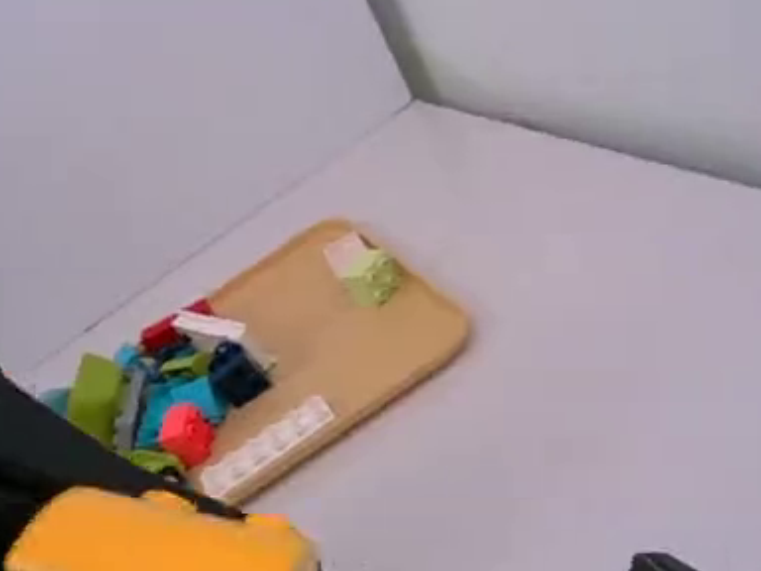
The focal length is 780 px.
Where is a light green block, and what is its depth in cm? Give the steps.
Location: (98, 385)
Edges: (69, 393), (120, 404)
Apparent span = sqrt((120 - 69)^2 + (404 - 393)^2) = 52 px
True span: about 3.8 cm
Distance from the camera = focal length * true span / apparent span = 780 * 3.8 / 52 = 57.0 cm
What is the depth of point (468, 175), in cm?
67.5
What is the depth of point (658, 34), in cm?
51.4
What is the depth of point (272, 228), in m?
0.798
